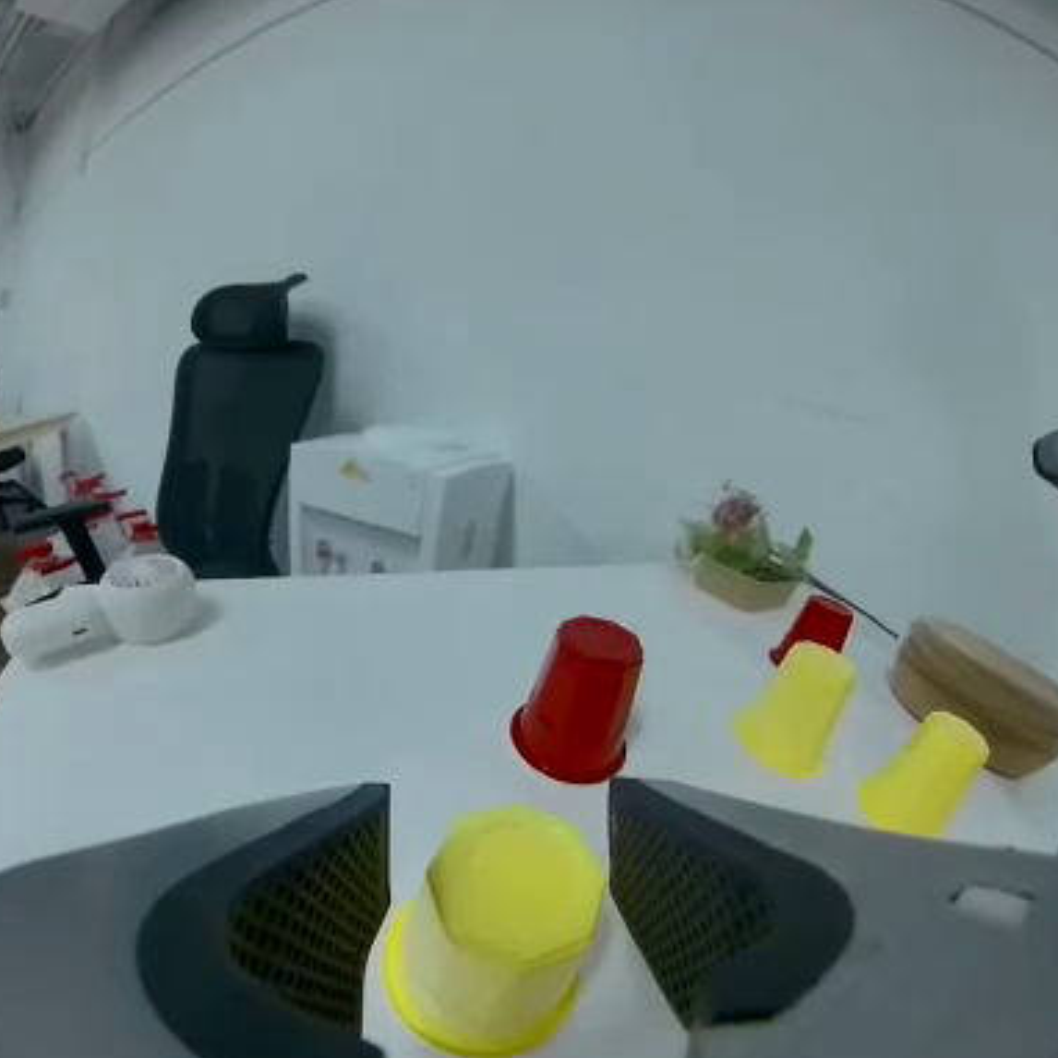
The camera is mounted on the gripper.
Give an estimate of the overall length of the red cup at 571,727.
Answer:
9.2 centimetres.
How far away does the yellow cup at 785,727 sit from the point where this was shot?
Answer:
24.5 centimetres.
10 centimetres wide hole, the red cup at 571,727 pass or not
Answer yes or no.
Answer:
Yes.
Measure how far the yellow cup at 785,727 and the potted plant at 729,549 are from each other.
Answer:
33.7 centimetres.
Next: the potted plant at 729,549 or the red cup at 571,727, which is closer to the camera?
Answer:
The red cup.
